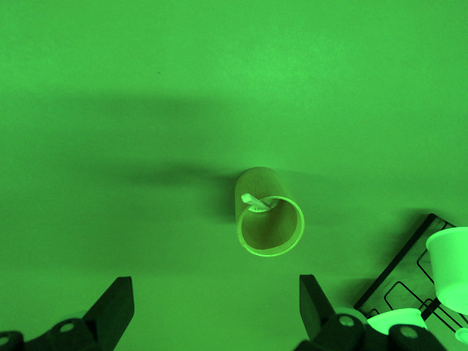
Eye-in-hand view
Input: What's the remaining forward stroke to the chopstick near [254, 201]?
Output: It's 6.3 inches.
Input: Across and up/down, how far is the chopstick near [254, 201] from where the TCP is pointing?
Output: Needs 1.3 inches right and 0.5 inches up to point at the chopstick near [254, 201].
